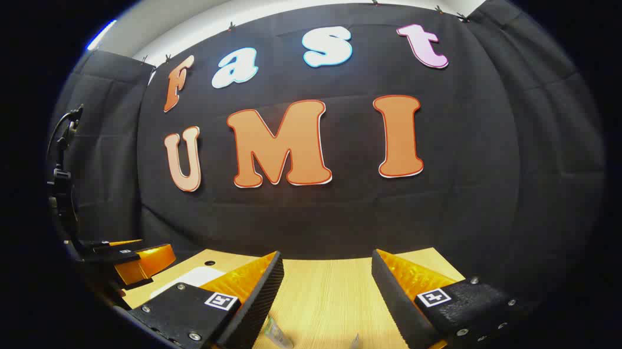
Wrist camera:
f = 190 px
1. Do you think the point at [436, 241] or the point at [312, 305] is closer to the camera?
the point at [312, 305]
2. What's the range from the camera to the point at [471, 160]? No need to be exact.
0.52 m
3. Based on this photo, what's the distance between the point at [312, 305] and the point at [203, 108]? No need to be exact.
0.88 m
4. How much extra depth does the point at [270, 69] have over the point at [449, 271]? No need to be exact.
0.17 m
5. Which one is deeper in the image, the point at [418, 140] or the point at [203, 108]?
the point at [203, 108]
